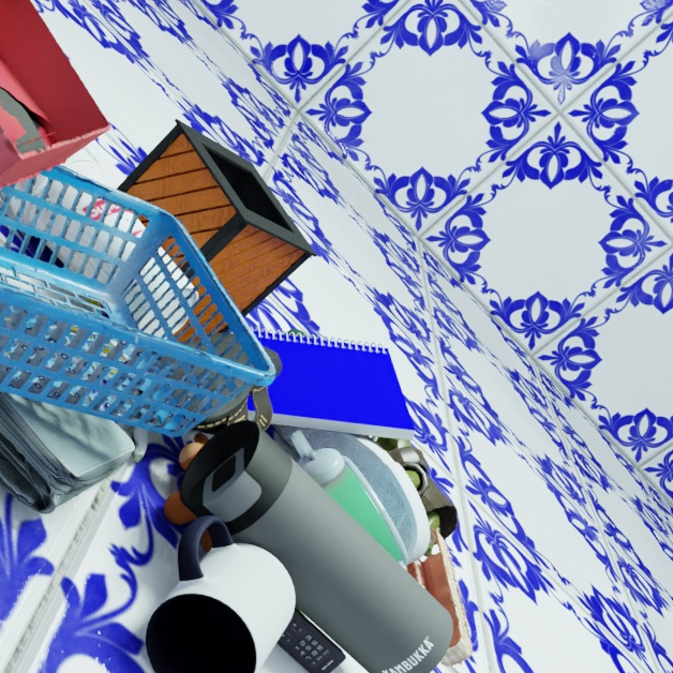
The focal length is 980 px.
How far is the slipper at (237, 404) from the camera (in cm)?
93.0
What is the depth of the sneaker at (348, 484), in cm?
105.3
